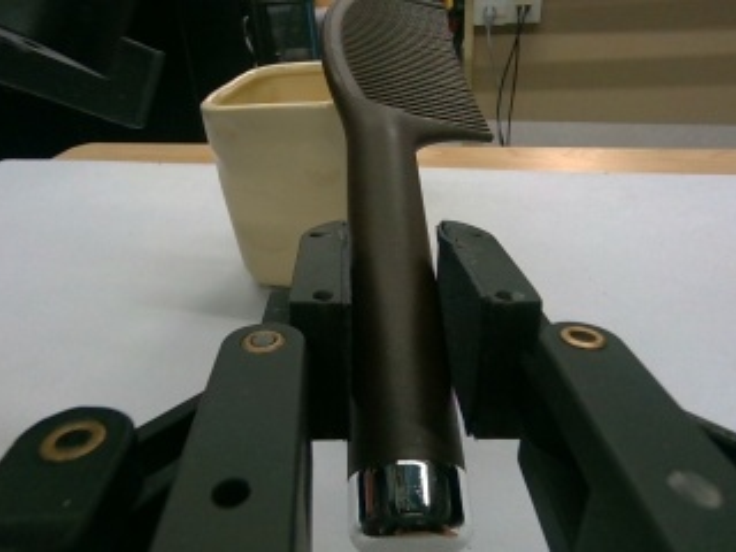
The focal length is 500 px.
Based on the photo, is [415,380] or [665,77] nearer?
[415,380]

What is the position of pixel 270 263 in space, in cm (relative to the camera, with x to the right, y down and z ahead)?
(-5.5, -0.7, 27.7)

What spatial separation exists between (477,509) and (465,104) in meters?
0.139

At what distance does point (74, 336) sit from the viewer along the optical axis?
0.278 meters

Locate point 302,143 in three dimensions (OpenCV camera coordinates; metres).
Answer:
(-0.030, -0.061, 0.229)

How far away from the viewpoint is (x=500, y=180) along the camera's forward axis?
395 mm

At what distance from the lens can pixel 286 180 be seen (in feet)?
0.794

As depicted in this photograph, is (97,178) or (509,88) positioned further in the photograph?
(509,88)

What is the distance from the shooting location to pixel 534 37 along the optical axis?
137.8 centimetres

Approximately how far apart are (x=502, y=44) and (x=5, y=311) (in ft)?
4.643

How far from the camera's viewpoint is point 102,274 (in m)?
0.332

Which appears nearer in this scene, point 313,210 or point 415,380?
point 415,380

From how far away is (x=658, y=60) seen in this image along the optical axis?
137.5cm

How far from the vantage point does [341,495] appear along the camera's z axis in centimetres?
18.5

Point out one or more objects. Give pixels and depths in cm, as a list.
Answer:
- comb [389,208]: 10.4 cm

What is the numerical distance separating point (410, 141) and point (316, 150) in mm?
110

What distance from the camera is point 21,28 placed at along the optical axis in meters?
0.075

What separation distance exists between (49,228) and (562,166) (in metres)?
0.445
